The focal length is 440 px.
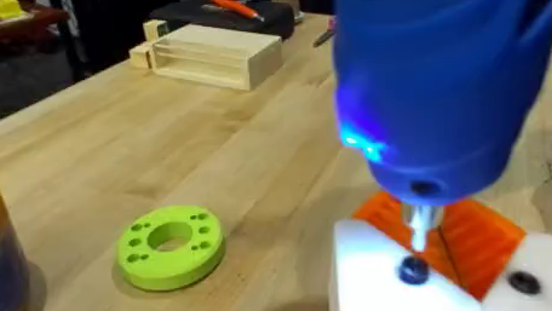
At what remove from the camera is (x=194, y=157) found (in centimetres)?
52.8

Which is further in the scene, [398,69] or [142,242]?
[142,242]

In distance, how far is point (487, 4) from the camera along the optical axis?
6.8cm

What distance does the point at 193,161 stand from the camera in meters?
0.521

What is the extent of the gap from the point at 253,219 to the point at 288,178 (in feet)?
0.240

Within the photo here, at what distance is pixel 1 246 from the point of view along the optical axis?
305mm

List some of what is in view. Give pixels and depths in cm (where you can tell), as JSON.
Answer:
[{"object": "lime-green ring", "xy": [170, 246]}, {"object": "dark screw", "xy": [413, 271]}, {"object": "orange block", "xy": [481, 236]}, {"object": "pale wooden tray", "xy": [207, 56], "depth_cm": 70.2}, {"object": "white holder", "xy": [450, 310]}]

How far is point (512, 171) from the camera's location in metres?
0.469

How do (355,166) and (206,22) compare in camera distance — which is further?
(206,22)

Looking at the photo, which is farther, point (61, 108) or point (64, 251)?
point (61, 108)

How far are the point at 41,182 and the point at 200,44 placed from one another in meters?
0.322

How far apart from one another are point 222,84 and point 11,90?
2.789 metres

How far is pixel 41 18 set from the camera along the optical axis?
145.0 centimetres

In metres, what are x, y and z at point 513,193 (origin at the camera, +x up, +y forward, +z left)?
(-0.039, 0.439, -0.247)

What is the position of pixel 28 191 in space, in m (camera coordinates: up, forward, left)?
(-0.038, 0.491, 0.260)

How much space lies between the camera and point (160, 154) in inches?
21.27

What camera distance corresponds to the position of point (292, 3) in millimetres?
914
